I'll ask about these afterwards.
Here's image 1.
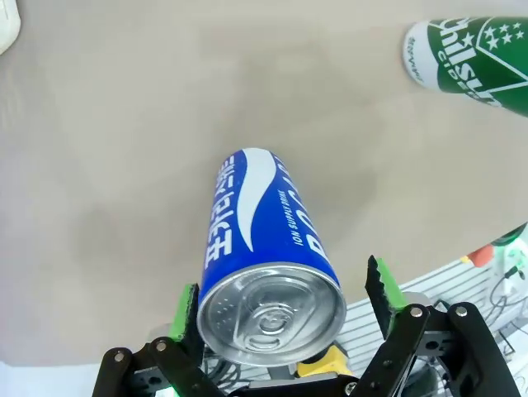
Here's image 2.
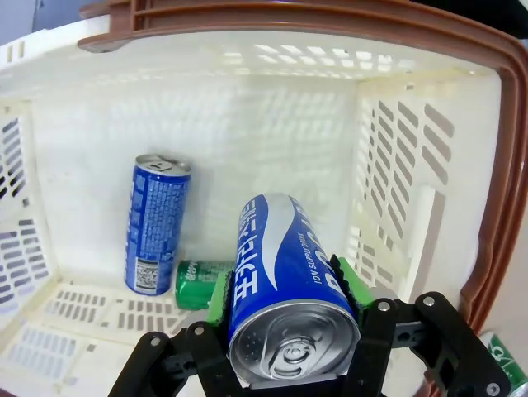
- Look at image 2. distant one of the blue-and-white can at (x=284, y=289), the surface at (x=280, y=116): surface at (x=280, y=116)
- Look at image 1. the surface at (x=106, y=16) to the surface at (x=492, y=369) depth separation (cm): 8.6
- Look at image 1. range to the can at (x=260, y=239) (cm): 10.3
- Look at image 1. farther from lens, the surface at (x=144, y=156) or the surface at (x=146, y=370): surface at (x=144, y=156)
